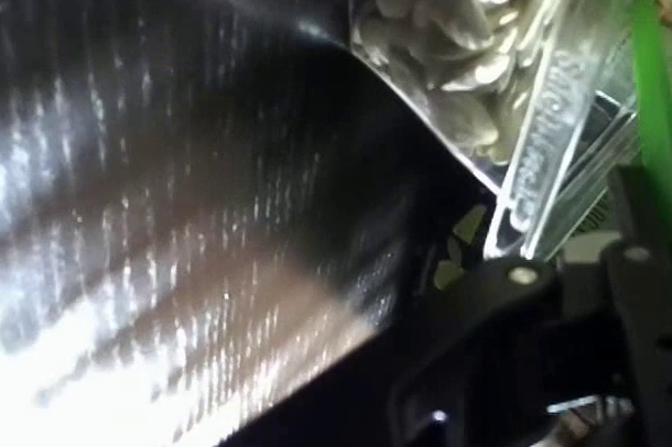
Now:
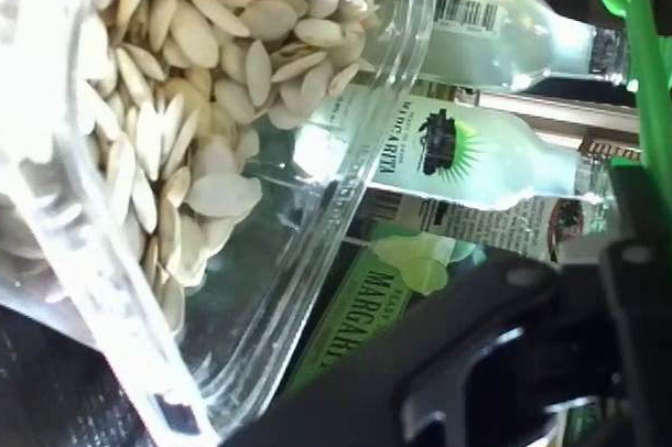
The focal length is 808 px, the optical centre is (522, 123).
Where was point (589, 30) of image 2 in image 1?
out of view
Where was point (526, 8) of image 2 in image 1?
out of view
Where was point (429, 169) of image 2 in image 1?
out of view
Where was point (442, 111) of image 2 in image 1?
out of view
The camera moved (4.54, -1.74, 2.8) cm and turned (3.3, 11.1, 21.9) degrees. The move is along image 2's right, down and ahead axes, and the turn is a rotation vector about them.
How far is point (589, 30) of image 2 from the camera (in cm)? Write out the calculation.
In image 1: out of view, so can't triangulate
Depth ≈ 33.9 cm
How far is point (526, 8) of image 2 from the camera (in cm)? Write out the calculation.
In image 1: out of view, so can't triangulate
Depth ≈ 32.7 cm
